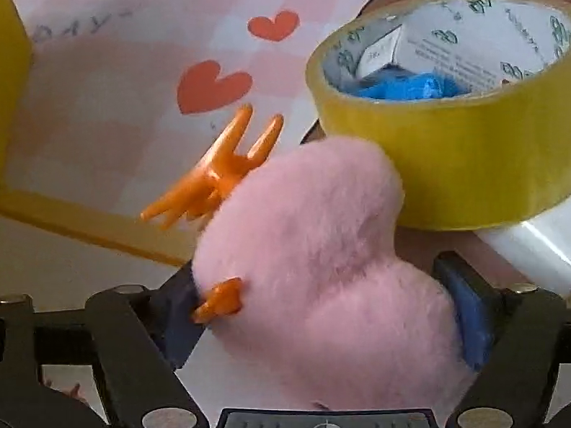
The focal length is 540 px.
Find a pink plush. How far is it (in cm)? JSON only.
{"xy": [353, 328], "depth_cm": 11.1}
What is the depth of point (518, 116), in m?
0.135
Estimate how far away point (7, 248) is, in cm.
18.3
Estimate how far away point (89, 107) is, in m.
0.232
